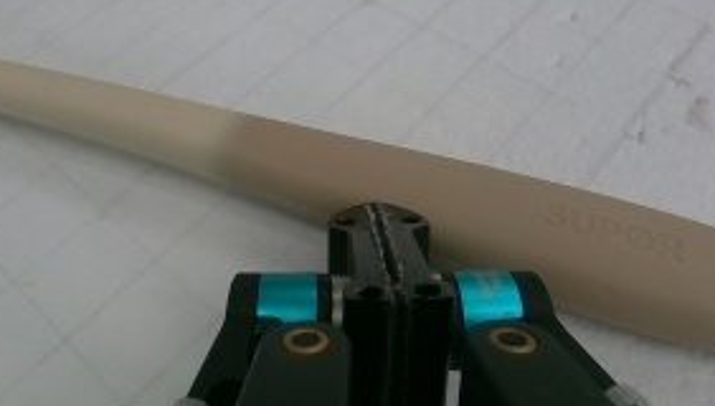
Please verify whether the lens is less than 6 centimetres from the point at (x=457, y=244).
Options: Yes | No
No
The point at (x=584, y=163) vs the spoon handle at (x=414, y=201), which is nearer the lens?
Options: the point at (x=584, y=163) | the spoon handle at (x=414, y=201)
the spoon handle at (x=414, y=201)
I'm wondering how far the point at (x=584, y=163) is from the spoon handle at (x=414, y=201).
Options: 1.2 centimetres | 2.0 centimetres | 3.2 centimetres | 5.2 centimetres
5.2 centimetres
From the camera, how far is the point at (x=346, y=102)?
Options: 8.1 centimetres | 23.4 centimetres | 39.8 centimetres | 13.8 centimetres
13.8 centimetres
